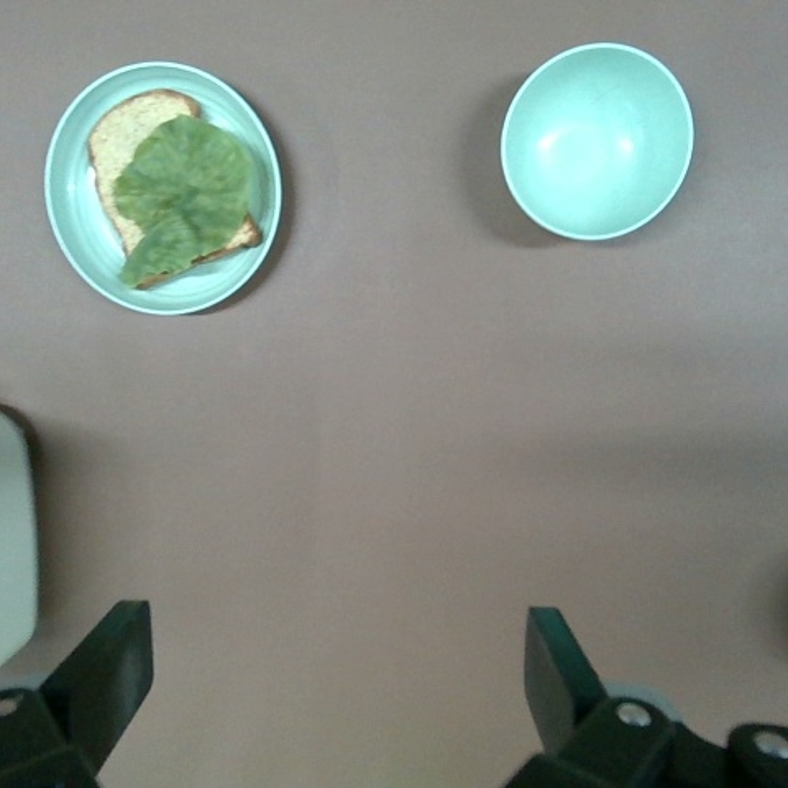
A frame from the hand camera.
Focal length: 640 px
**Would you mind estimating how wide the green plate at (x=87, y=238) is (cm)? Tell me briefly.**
The green plate at (x=87, y=238) is approximately 19.9 centimetres in width.

